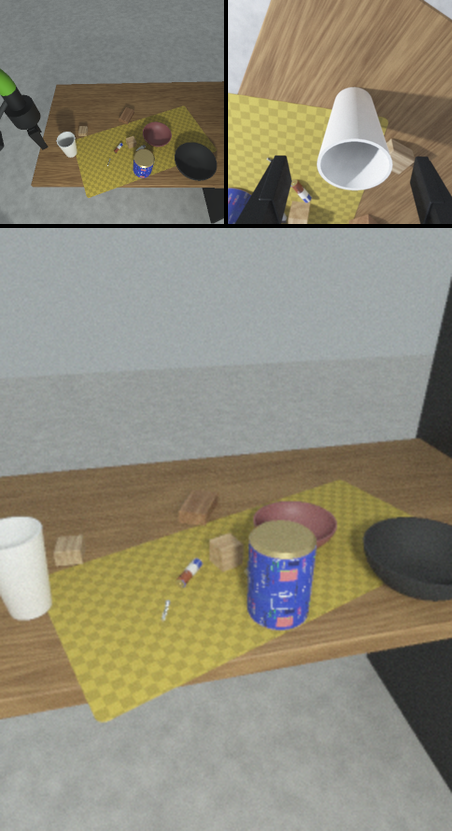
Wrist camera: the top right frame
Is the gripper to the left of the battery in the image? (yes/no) no
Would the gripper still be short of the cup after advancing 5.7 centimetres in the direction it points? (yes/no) yes
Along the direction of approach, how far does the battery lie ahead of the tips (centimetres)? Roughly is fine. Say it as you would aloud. seventeen centimetres
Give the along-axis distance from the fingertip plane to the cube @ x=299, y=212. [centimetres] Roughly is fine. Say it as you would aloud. sixteen centimetres
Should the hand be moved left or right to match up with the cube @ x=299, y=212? left
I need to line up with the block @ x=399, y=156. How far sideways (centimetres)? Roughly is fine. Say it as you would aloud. right by seven centimetres
